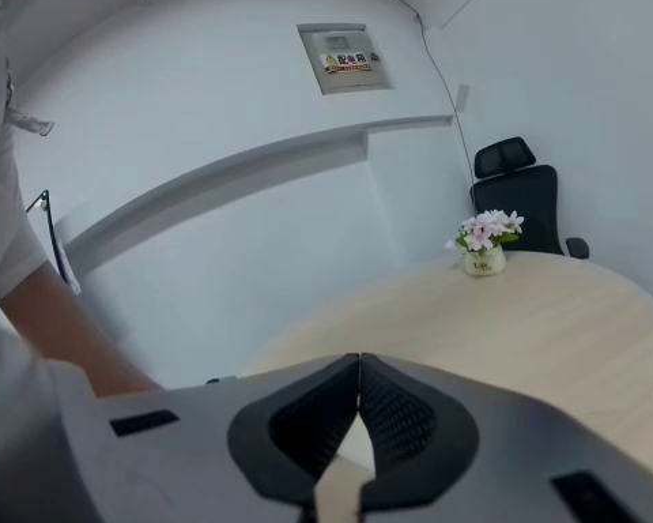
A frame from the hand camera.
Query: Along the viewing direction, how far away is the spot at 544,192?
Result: Around 675 mm.
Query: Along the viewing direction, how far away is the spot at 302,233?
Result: Around 1058 mm.
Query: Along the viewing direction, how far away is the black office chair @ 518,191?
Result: Around 796 mm.
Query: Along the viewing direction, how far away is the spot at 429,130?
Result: Around 1051 mm.
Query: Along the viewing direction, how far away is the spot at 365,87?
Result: Around 963 mm.
